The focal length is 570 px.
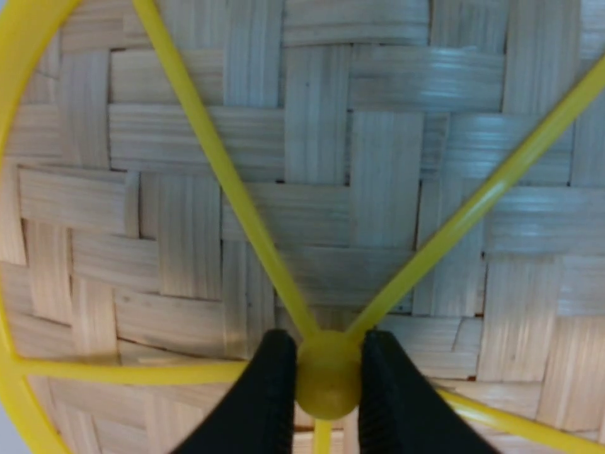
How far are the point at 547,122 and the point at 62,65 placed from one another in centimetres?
9.8

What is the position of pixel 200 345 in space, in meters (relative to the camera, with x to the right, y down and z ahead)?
(-0.022, 0.026, 0.123)

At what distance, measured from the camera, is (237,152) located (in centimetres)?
11.7

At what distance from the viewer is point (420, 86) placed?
0.349ft

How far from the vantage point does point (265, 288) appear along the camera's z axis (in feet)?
0.384

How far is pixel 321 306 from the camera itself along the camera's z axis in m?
0.116

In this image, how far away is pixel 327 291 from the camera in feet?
0.378

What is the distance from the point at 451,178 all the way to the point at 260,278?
43mm

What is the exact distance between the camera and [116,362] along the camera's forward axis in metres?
0.131

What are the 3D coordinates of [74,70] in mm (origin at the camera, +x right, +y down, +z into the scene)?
(-48, -33, 121)

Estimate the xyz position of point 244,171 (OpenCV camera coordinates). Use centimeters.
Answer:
(-1.2, -1.1, 11.7)

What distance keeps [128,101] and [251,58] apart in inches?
1.12

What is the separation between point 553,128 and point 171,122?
2.93 inches

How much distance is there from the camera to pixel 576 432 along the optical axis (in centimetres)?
11.6

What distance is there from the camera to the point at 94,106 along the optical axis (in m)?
0.121

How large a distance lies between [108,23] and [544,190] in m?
0.093

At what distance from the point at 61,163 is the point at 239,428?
0.075 metres

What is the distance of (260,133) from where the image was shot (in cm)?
11.5
